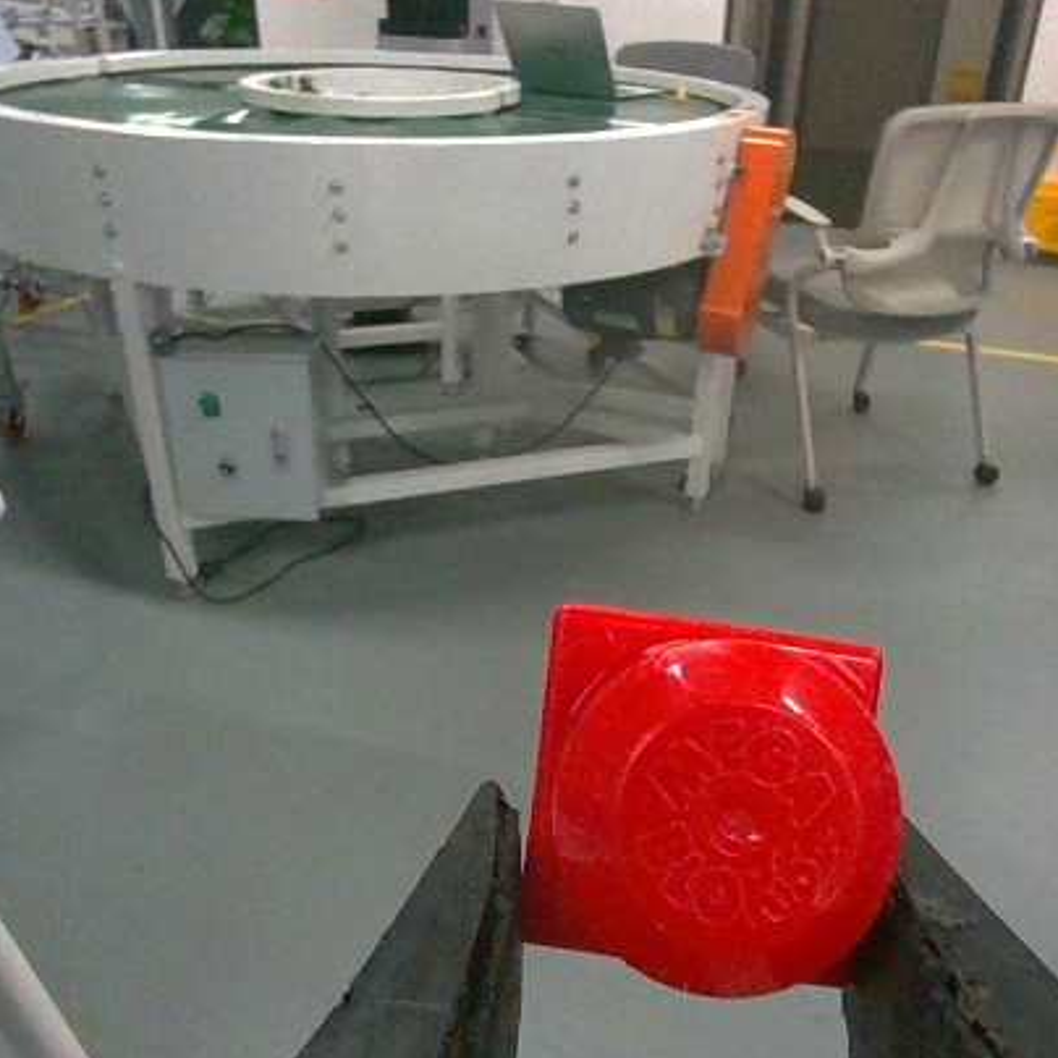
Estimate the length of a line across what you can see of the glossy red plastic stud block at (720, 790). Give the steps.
True size ≈ 2.9 cm
Endpoints: (697, 991), (740, 627)
Size in the image = √((740 - 697)² + (991 - 627)²) = 367 px
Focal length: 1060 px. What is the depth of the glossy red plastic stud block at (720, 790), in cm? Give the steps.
Distance from the camera = focal length · true size / size in the image = 1060 · 2.9 / 367 = 8.4 cm
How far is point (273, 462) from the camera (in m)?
1.88
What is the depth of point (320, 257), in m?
1.63
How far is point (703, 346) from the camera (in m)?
2.04
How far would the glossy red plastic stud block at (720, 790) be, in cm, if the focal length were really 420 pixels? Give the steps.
Distance from the camera = focal length · true size / size in the image = 420 · 2.9 / 367 = 3.3 cm
